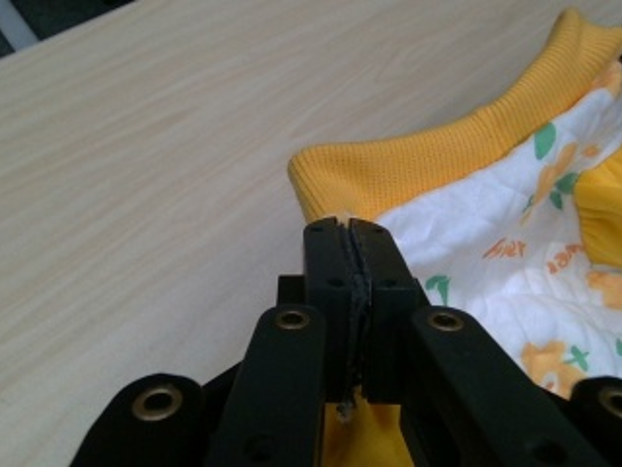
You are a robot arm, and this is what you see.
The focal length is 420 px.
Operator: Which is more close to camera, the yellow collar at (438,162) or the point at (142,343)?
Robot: the yellow collar at (438,162)
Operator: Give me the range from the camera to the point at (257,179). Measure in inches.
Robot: about 9.3 in
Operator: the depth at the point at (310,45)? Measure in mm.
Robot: about 291 mm
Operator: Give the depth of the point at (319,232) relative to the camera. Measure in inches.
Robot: about 3.7 in
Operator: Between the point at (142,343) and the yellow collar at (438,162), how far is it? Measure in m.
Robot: about 0.152 m
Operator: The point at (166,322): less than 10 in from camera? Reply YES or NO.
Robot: YES
